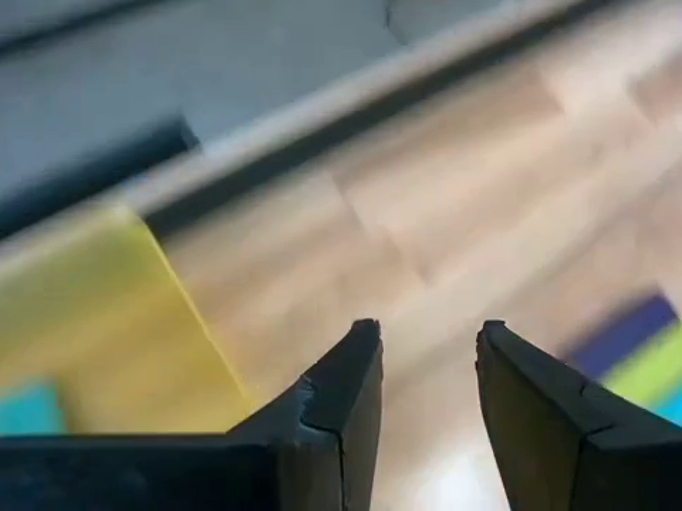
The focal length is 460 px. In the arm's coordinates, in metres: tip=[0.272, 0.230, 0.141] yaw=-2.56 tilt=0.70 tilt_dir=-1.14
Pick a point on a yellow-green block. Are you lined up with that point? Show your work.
Yellow-green block: at (645, 378)
Where the gripper would land if it went straight down: (374, 388)
Offset right in the picture ≈ 0.152 m
Offset up in the picture ≈ 0.005 m
Picture right, in the arm's axes = (cos(yaw), sin(yaw)) = (cos(-2.56), sin(-2.56)) = (-0.836, -0.549)
Picture up, in the arm's axes = (-sin(yaw), cos(yaw)) = (0.549, -0.836)
Move = offset right · picture right + offset up · picture up = 0.152 · (-0.836, -0.549) + 0.005 · (0.549, -0.836) = (-0.124, -0.088) m
Goal = tip + move = (0.272, 0.230) + (-0.124, -0.088) = (0.148, 0.142) m
Length of the move = √((-0.124)² + (-0.088)²) = 0.152 m
Lined up (within 0.02 m)? 0.152 ≥ 0.02, so no
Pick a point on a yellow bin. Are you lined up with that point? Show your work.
Yellow bin: at (80, 320)
Where the gripper would land if it went straight down: (374, 388)
Offset right in the picture ≈ -0.154 m
Offset up in the picture ≈ 0.033 m
Picture right, in the arm's axes = (cos(yaw), sin(yaw)) = (cos(-2.56), sin(-2.56)) = (-0.836, -0.549)
Picture up, in the arm's axes = (-sin(yaw), cos(yaw)) = (0.549, -0.836)
Move = offset right · picture right + offset up · picture up = -0.154 · (-0.836, -0.549) + 0.033 · (0.549, -0.836) = (0.147, 0.057) m
Goal = tip + move = (0.272, 0.230) + (0.147, 0.057) = (0.419, 0.287) m
Length of the move = √(0.147² + 0.057²) = 0.158 m
Lined up (within 0.02 m)? 0.158 ≥ 0.02, so no
